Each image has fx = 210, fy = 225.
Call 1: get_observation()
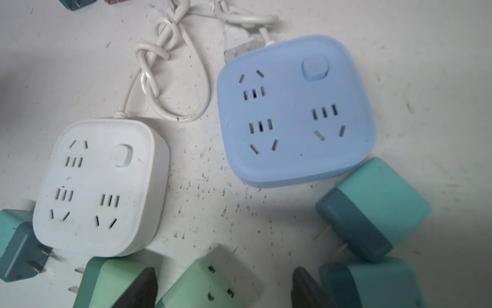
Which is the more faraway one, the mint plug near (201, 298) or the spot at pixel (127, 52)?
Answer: the spot at pixel (127, 52)
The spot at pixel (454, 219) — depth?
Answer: about 14.9 centimeters
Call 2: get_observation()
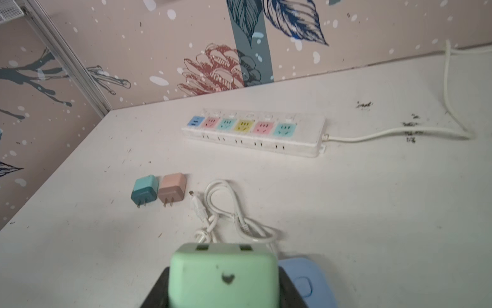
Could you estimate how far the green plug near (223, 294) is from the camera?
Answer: about 7.3 centimeters
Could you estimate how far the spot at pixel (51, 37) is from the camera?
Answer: about 58.9 centimeters
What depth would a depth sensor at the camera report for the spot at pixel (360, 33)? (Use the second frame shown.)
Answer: about 52.9 centimeters
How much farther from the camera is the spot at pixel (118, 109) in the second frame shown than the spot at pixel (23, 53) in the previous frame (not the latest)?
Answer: 47.3 centimeters
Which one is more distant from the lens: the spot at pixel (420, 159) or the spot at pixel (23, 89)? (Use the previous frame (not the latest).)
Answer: the spot at pixel (23, 89)
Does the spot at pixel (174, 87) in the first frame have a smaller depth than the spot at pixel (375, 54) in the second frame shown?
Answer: yes
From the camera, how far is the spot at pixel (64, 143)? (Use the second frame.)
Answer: about 63.9 centimeters
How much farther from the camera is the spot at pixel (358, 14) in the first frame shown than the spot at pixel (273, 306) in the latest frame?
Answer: 12.6 centimeters
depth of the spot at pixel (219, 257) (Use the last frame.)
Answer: about 7.6 centimeters
